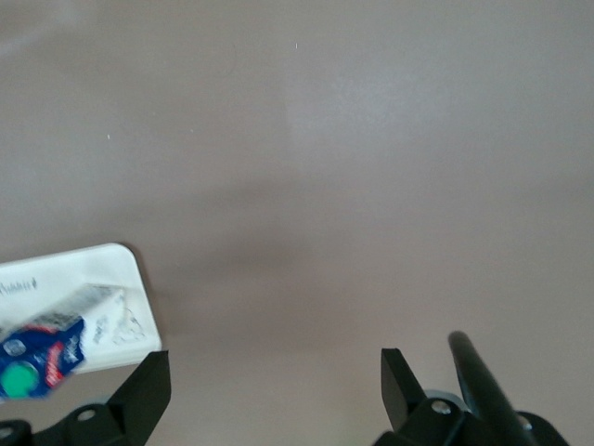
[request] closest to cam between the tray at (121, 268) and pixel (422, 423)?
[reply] Pixel (422, 423).
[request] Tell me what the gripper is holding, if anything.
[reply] The gripper isn't holding anything.
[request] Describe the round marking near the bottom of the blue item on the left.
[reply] a solid green circle
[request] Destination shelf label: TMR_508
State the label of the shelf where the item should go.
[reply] The item should go to the shelf labelled TMR_508.
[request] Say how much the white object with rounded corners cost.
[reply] I can't tell from the photo what the white object cost.
